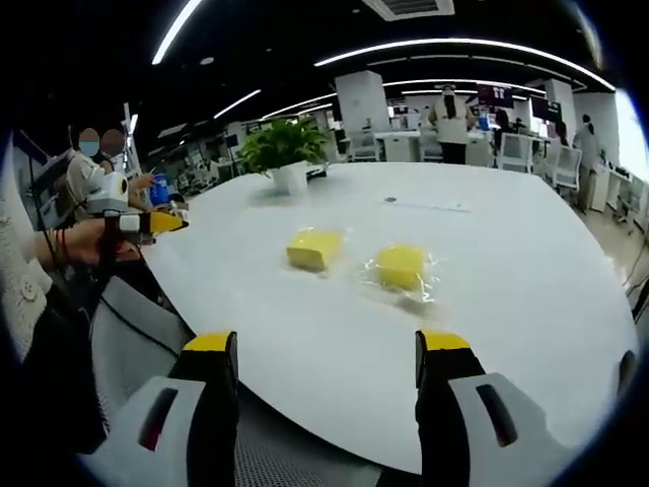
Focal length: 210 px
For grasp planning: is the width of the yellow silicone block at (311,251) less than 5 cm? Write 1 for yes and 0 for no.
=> 0
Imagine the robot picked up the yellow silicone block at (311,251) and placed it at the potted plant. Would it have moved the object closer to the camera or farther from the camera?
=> Farther.
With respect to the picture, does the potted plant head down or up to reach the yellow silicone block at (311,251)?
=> Down.
